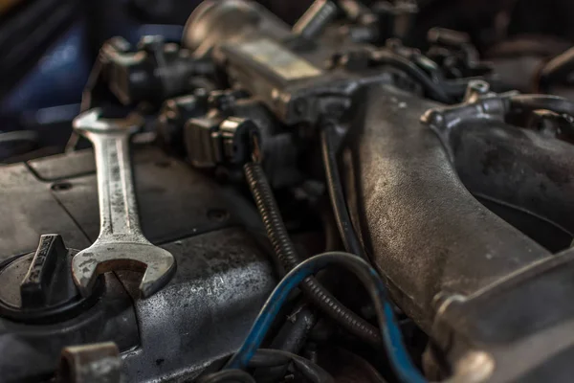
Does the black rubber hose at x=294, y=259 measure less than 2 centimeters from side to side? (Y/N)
Y
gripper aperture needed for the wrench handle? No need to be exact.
2 centimeters wide.
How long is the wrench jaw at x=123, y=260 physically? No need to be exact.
Around 5 centimeters long.
